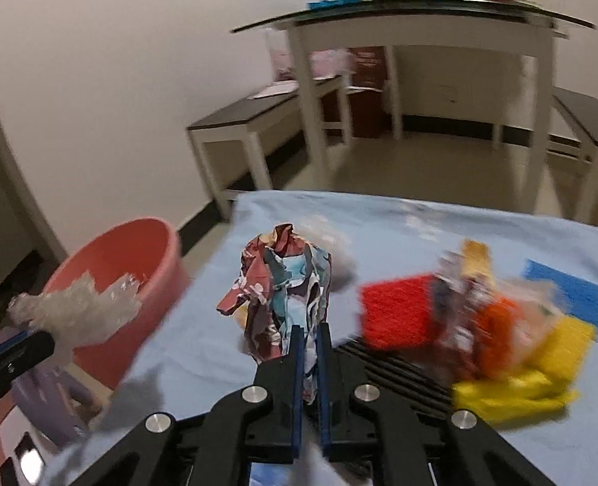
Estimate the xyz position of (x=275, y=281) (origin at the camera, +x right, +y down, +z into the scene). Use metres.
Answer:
(-0.011, 0.018, 0.143)

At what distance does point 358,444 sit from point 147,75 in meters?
1.196

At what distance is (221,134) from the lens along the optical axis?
3.463ft

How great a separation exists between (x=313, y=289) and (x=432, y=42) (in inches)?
26.32

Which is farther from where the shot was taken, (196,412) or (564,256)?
(564,256)

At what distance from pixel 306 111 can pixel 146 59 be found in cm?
64.3

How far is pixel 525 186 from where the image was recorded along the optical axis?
0.630 m

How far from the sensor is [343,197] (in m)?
0.361

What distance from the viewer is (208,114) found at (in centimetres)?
120.4

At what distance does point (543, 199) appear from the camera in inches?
41.59

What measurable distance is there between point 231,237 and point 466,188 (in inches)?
47.87

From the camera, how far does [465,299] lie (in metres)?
0.161

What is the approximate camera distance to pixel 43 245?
160.3 centimetres

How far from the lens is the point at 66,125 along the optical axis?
0.694 m

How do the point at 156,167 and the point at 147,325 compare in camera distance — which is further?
the point at 156,167

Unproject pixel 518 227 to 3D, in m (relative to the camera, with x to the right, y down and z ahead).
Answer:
(0.228, -0.019, 0.266)

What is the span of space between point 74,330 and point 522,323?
0.269 meters

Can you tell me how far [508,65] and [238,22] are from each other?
4.719 ft

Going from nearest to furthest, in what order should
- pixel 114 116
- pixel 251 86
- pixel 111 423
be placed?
1. pixel 111 423
2. pixel 114 116
3. pixel 251 86

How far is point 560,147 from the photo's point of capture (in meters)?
1.282

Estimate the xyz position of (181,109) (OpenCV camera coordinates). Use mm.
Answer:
(-461, -522, 1072)

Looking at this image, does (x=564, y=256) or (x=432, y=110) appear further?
(x=432, y=110)

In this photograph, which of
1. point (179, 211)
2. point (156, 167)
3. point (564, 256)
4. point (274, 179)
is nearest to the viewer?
point (564, 256)
